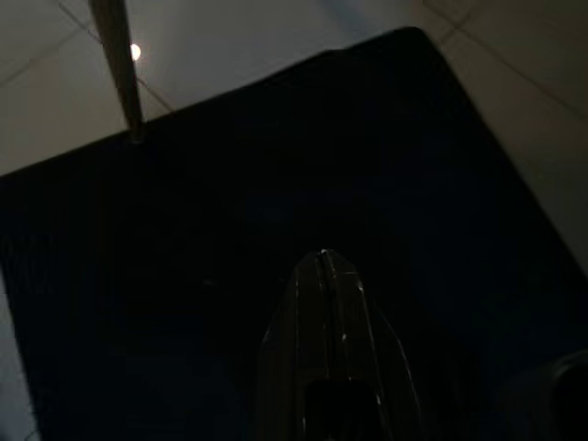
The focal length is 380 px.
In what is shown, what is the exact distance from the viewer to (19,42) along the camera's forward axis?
2.758 feet

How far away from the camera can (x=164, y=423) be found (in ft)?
2.001

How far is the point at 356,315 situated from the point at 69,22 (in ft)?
3.476

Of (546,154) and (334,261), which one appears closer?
(334,261)

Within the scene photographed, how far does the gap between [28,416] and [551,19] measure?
1333mm

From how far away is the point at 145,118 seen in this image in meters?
0.786

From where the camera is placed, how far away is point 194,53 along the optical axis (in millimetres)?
846

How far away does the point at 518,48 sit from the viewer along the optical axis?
868mm

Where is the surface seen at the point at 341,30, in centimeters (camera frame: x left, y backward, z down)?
(-9.8, -86.8, -43.8)

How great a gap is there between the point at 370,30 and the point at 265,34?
24.4cm

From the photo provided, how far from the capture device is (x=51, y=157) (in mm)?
754

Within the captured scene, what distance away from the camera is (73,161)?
0.751 m

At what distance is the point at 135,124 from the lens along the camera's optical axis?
2.202ft

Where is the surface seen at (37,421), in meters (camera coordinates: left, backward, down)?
(0.426, -0.611, 0.327)

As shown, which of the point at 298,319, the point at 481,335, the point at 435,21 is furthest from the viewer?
the point at 435,21

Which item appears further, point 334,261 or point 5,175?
point 5,175

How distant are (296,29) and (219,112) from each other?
275mm

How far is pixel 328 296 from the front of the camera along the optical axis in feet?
0.274

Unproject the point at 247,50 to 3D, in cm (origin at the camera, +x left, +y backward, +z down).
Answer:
(11.6, -84.9, -38.5)

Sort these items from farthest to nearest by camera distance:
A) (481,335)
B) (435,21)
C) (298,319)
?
(435,21)
(481,335)
(298,319)

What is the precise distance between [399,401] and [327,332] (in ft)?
0.058

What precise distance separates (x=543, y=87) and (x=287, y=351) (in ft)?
3.301

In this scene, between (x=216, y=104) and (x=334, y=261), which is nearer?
(x=334, y=261)
